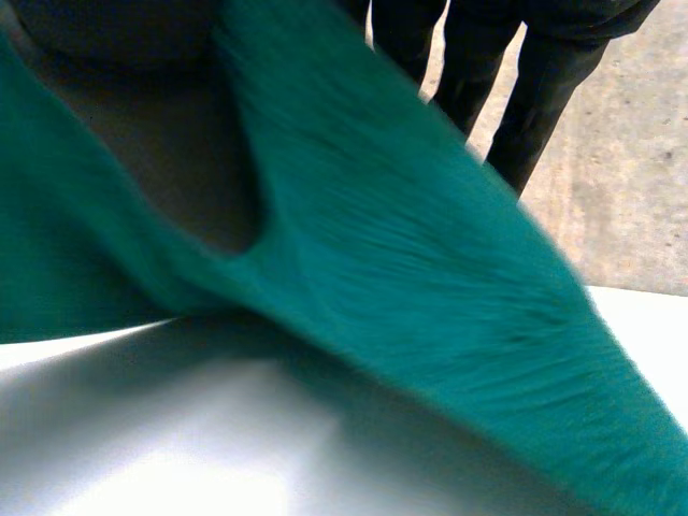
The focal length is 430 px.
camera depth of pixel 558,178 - 0.515 m
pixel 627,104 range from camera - 0.467 m
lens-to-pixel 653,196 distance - 0.464 m
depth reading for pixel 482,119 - 0.555 m
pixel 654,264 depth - 0.473 m
